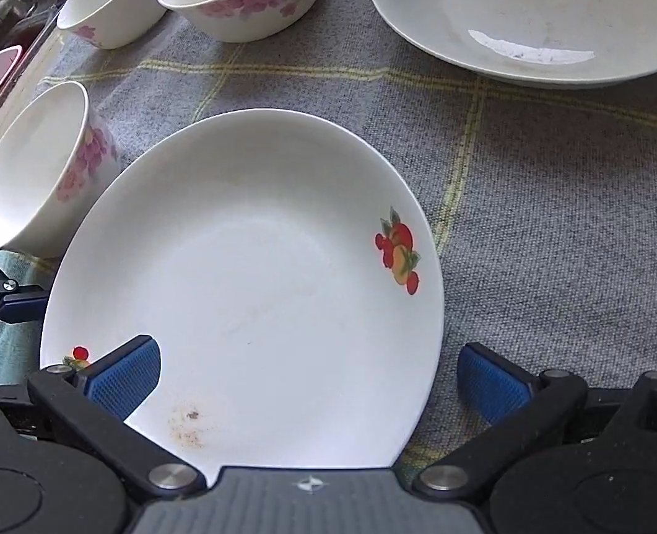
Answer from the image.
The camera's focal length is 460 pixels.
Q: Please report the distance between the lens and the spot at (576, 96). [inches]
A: 6.8 inches
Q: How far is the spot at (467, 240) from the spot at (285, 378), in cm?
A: 8.6 centimetres
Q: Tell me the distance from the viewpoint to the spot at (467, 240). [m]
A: 0.171 metres
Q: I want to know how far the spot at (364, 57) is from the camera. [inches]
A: 8.8 inches
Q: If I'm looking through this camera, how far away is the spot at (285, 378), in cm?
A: 17.1 centimetres
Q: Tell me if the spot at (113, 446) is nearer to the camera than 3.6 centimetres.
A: no
